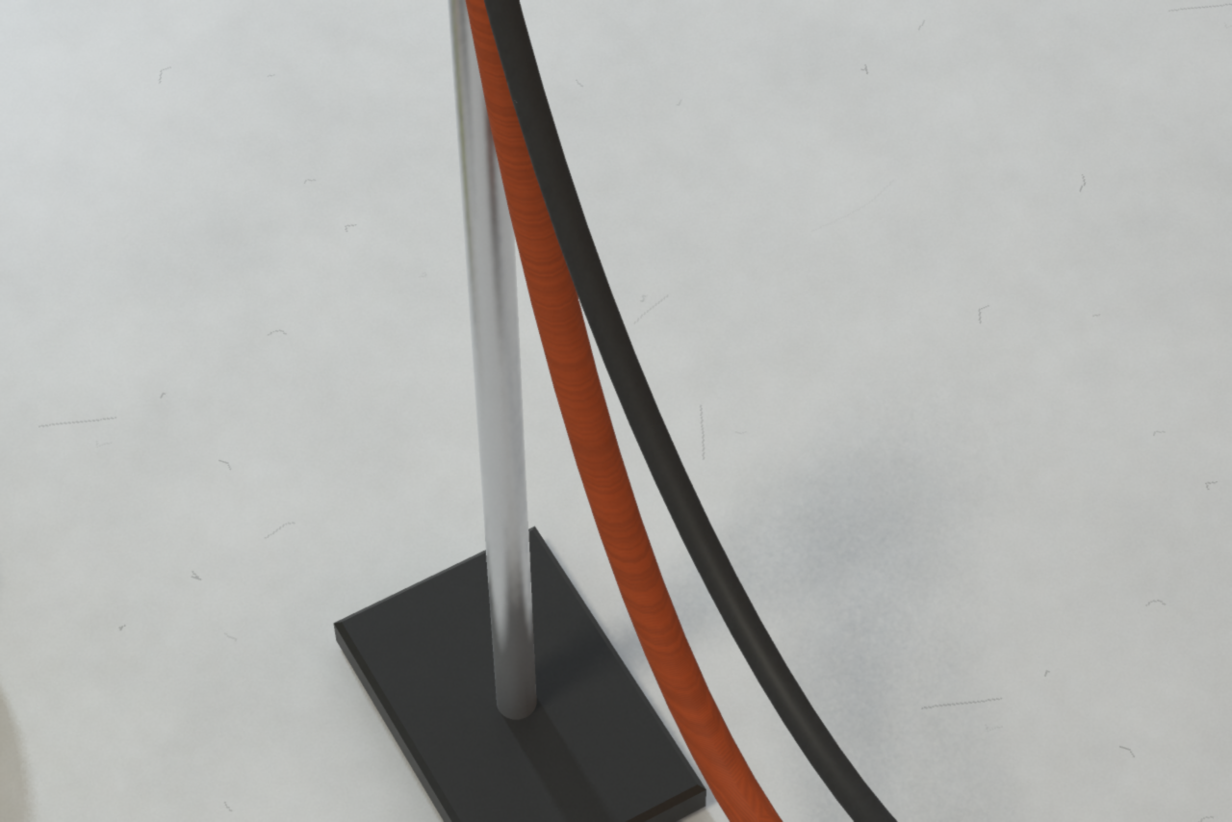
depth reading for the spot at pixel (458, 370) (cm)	102.4
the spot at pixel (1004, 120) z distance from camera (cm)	108.2
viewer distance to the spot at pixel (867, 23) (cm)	110.7
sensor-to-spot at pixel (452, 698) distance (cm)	93.8
